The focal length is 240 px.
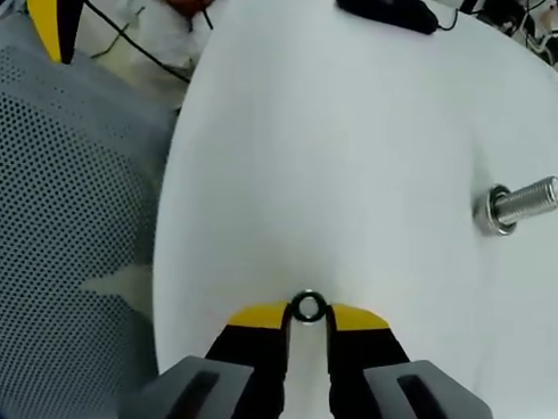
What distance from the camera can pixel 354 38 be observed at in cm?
16.7

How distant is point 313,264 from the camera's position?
5.13 inches

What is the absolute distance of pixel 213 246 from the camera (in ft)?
0.448

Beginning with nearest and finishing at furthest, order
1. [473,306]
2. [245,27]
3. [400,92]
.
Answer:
[473,306] → [400,92] → [245,27]

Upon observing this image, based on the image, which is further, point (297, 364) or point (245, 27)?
point (245, 27)

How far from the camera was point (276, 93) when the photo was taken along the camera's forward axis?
15.6 centimetres

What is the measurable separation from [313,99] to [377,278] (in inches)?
4.84

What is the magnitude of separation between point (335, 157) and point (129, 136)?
0.139m

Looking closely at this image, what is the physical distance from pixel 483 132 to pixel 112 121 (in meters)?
0.279

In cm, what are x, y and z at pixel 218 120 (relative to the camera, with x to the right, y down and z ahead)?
(-4.3, -6.1, 15.5)

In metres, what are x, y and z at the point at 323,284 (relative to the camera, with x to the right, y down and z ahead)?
(0.024, 0.041, 0.128)

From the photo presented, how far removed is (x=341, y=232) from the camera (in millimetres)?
133

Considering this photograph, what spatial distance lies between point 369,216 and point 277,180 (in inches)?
2.30

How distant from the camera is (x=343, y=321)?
9.1 cm

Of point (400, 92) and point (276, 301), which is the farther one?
point (400, 92)

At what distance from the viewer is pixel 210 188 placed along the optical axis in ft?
0.473

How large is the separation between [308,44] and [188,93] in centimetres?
10.5

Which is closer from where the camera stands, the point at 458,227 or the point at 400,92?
the point at 458,227

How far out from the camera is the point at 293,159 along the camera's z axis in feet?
0.473

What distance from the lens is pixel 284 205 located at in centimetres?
13.9

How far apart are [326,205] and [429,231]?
0.069 metres

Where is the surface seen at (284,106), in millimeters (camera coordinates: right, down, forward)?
(3, -70, 153)

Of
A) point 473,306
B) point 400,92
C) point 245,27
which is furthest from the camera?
point 245,27
